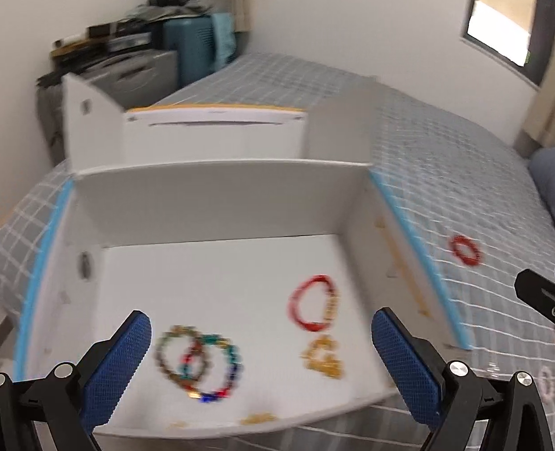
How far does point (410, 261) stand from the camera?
0.239 m

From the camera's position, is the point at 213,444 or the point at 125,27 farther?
the point at 125,27

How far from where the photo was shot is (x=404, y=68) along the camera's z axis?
1.004m

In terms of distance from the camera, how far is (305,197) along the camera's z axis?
1.043 feet

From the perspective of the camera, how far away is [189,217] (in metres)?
0.303

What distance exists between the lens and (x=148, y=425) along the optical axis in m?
0.182

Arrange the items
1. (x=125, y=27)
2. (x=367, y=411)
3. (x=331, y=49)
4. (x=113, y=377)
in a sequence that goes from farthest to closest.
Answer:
(x=331, y=49) → (x=125, y=27) → (x=367, y=411) → (x=113, y=377)

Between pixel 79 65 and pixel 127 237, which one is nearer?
pixel 127 237

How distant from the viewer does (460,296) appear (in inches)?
13.56

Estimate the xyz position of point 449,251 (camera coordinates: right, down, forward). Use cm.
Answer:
(30.5, 4.2, 41.7)

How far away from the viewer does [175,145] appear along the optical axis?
17.56 inches

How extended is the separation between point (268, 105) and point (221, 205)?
1.910 ft

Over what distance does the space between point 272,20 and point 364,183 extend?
1.175m

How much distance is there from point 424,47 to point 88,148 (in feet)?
4.268

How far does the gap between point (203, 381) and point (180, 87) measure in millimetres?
961

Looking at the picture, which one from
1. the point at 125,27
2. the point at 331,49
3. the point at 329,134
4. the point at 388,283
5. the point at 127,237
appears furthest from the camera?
the point at 331,49

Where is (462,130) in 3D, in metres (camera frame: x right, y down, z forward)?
(0.805, -0.419, 0.937)

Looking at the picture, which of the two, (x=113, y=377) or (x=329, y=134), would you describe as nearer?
(x=113, y=377)

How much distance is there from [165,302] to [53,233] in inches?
5.59

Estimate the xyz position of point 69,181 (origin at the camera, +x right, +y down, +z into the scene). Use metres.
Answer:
(-0.204, -0.047, 0.212)

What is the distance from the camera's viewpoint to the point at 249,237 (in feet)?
1.150

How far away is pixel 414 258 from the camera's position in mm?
234

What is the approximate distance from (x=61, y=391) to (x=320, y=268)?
31.2 centimetres
